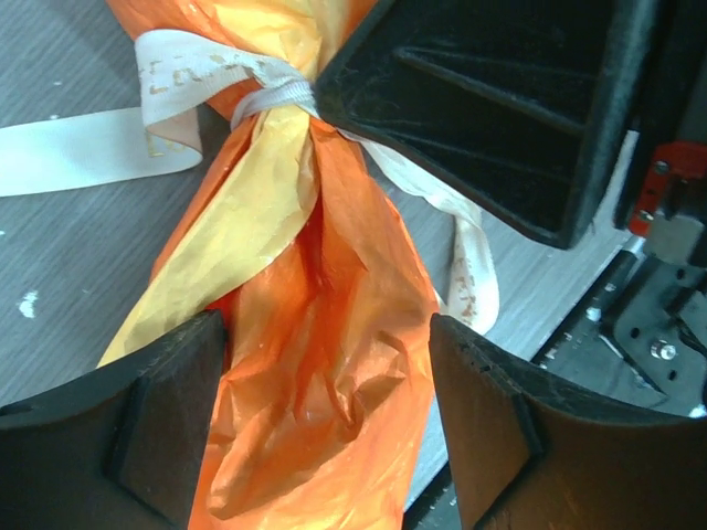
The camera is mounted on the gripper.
camera-to-point (188, 405) distance	4.4 inches.
point (379, 257) depth value	5.7 inches.
depth of point (316, 304)	6.0 inches.
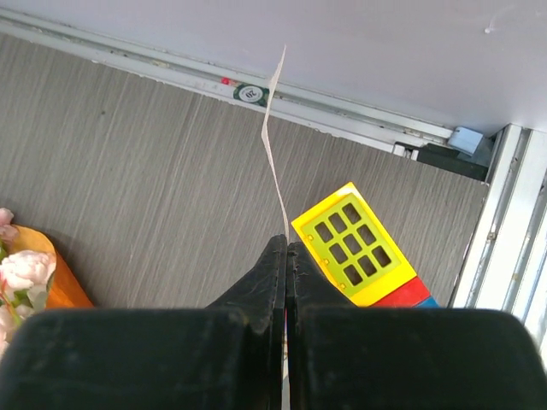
camera-to-point (466, 155) distance	14.3 inches.
point (224, 59) depth value	15.7 inches.
depth of point (253, 225)	14.4 inches.
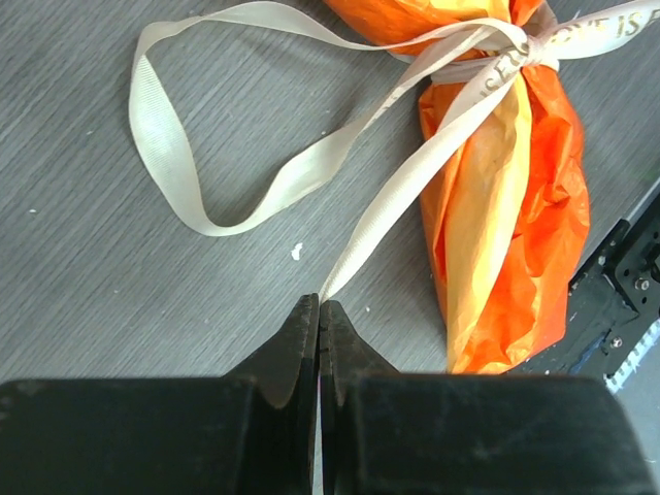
camera-to-point (193, 291) distance	9.5 inches.
point (72, 204) depth value	8.2 inches.
depth of point (161, 133)	8.5 inches.
